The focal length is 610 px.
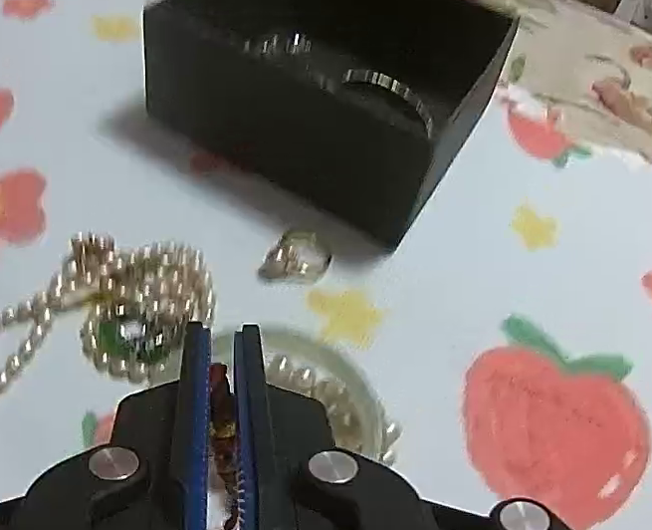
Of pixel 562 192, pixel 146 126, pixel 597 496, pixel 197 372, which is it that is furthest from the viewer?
pixel 562 192

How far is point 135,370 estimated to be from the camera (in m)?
0.186

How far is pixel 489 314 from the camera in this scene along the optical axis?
0.229 metres

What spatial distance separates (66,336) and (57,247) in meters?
0.039

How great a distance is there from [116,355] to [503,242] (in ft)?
0.531

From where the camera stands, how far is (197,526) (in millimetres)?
75

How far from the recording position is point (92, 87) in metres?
0.271

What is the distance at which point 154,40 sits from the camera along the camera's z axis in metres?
0.229

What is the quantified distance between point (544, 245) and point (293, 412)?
0.634 ft

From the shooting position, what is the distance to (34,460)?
0.160m

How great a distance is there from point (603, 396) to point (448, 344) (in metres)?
0.067

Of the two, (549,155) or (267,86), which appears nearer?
(267,86)

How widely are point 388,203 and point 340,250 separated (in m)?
0.027

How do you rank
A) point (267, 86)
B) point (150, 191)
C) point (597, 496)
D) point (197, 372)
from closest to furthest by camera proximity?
point (197, 372) < point (597, 496) < point (267, 86) < point (150, 191)

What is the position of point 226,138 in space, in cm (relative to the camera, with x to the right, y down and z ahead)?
(-4.1, -5.2, 24.6)

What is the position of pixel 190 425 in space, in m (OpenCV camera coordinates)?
(-0.020, 0.024, 0.089)

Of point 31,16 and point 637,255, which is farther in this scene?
point 31,16

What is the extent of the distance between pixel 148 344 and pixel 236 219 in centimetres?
6.5

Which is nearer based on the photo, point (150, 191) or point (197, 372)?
point (197, 372)

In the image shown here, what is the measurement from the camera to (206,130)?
9.78 inches

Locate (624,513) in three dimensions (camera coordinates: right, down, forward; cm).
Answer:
(10.7, 8.8, 18.5)

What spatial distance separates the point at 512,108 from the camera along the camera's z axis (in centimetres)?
32.3

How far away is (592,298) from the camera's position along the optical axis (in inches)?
9.65
